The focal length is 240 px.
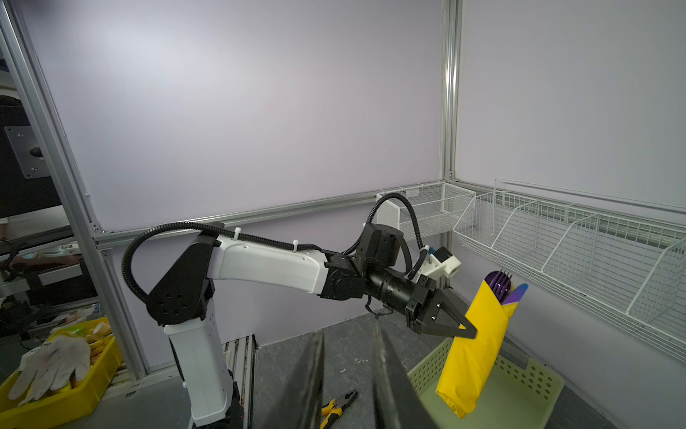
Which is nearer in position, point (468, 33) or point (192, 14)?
point (192, 14)

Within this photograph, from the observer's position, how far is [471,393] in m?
0.339

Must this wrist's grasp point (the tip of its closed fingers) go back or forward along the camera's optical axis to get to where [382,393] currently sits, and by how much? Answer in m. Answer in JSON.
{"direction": "back", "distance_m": 0.027}

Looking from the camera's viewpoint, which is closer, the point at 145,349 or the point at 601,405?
the point at 601,405

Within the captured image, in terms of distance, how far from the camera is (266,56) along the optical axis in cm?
61.1

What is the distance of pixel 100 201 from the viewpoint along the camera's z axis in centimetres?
57.3

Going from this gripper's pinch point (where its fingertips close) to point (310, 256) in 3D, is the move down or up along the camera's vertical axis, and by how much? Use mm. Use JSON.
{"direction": "down", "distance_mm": 28}

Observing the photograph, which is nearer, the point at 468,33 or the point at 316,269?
the point at 316,269

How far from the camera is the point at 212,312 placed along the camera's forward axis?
1.240 ft

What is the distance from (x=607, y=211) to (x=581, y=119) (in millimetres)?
178

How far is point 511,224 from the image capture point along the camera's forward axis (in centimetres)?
65.4

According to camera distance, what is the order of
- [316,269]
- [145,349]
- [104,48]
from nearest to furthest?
[316,269], [104,48], [145,349]

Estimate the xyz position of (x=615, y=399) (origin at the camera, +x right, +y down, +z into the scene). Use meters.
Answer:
(0.571, 0.386, 0.511)

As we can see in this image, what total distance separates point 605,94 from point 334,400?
2.662 feet

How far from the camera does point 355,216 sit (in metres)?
0.790

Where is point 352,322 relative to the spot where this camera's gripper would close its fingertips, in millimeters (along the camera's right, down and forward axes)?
(21, 311, 706)

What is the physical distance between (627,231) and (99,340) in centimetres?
131.5

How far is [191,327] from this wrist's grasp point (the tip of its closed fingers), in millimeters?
348

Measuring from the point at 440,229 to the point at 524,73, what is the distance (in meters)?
0.418

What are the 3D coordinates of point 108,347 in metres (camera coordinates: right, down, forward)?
(-0.655, 0.363, 0.660)

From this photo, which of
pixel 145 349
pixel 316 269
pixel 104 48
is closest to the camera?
pixel 316 269

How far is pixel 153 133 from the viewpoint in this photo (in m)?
0.575

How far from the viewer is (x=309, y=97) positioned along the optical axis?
66.5 cm

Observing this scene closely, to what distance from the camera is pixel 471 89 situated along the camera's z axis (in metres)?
0.736

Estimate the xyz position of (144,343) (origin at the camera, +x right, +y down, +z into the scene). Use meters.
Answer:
(-0.560, 0.356, 0.664)

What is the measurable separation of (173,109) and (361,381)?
0.781 meters

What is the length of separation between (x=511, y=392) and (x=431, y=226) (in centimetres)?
39.9
